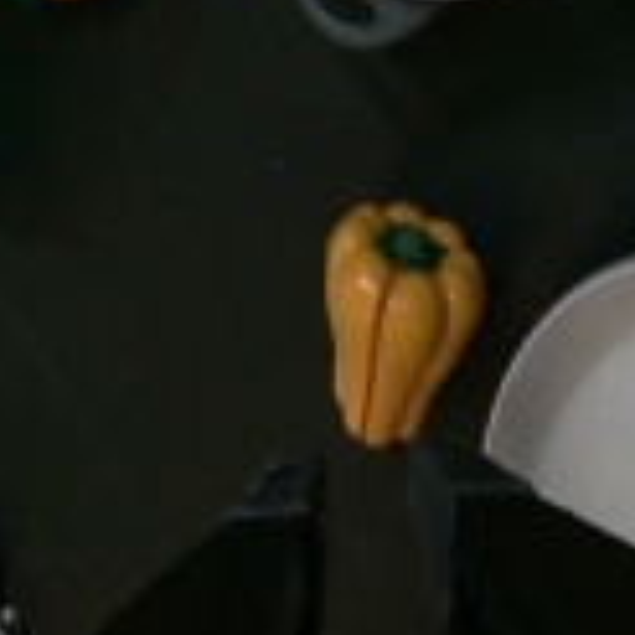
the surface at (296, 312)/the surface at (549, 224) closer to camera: The surface at (549, 224).
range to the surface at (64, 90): 14.0 inches.
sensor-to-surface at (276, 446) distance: 12.9 inches.
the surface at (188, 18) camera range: 12.6 inches.
